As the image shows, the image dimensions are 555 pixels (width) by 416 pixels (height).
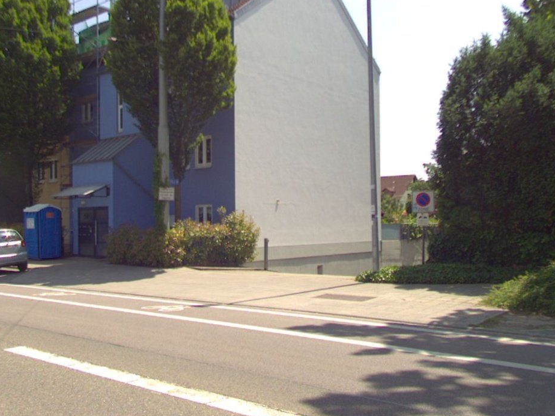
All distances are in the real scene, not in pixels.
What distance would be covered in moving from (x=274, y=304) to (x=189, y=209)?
13069 mm

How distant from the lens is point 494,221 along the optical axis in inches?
611

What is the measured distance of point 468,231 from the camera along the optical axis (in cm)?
1586

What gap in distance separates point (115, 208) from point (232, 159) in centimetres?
510

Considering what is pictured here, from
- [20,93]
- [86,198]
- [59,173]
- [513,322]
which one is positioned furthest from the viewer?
[59,173]

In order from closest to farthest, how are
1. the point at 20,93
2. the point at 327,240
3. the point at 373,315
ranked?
the point at 373,315
the point at 20,93
the point at 327,240

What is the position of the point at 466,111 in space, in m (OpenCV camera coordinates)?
(4.60, -2.28, 15.13)

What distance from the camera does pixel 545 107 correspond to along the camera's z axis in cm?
1417

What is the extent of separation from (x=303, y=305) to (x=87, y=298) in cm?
489

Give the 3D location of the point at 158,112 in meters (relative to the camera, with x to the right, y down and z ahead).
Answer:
(-4.51, -3.50, 22.36)

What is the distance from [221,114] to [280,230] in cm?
532

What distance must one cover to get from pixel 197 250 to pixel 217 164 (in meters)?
4.27

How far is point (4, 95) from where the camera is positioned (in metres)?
24.2

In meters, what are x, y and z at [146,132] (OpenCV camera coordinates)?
(-4.83, -2.69, 21.78)

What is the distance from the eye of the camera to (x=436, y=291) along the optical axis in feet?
43.6

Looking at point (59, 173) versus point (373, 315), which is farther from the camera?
point (59, 173)

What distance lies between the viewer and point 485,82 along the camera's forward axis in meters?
15.7

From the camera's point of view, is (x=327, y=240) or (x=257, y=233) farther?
(x=327, y=240)

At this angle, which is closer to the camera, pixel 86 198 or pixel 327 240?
pixel 86 198

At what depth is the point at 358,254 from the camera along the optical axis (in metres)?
30.2

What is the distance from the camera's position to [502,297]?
11.2 m

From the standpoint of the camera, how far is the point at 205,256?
819 inches

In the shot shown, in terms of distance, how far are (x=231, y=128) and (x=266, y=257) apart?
17.4 ft
